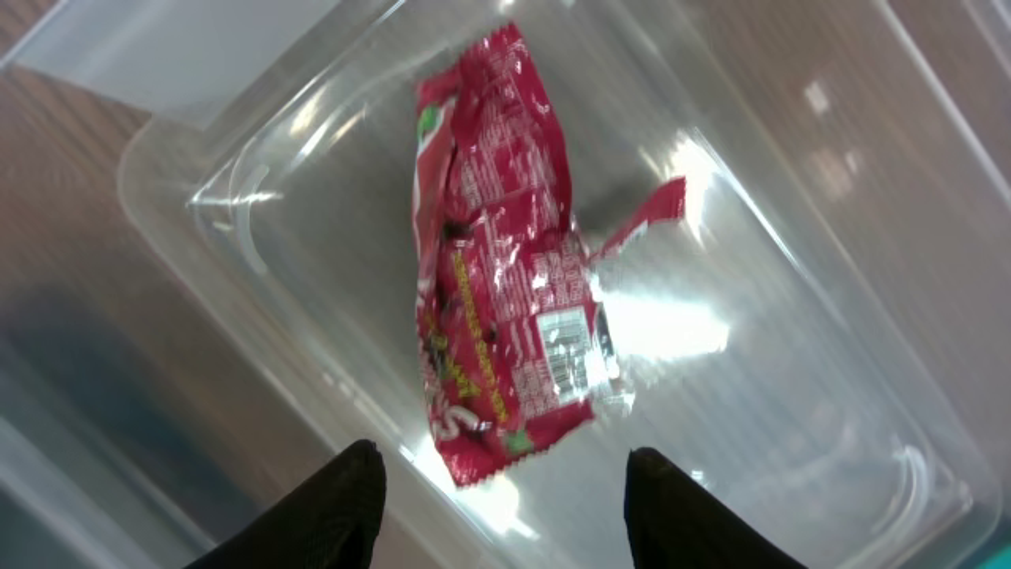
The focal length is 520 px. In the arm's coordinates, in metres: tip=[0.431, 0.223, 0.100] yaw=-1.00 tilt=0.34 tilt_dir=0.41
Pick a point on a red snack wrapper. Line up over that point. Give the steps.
Red snack wrapper: pixel (514, 340)
Spot straight below the gripper: (490, 362)
Offset right in the image ≈ 0.008 m
Offset up in the image ≈ 0.007 m
Image right, in the arm's axes = (cos(yaw), sin(yaw)) = (cos(-1.00), sin(-1.00)) = (0.540, -0.841)
Image up, in the arm's axes = (-sin(yaw), cos(yaw)) = (0.841, 0.540)
Move = offset right × image right + offset up × image up = 0.008 × (0.540, -0.841) + 0.007 × (0.841, 0.540) = (0.010, -0.003) m
New position = tip + move = (0.431, 0.223) + (0.010, -0.003) = (0.441, 0.220) m
Distance to move = √(0.010² + (-0.003)²) = 0.010 m
Lined up before moving (within 0.02 m)? 0.010 < 0.02, so yes
